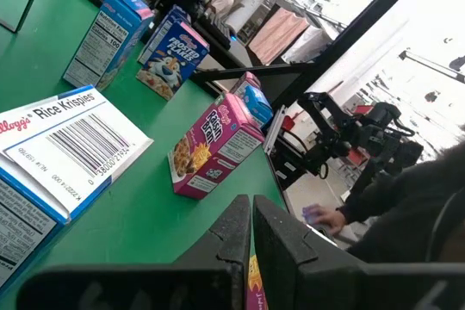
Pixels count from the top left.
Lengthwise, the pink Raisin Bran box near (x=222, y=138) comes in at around 0.130 m.
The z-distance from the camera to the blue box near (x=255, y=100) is 0.448 m.
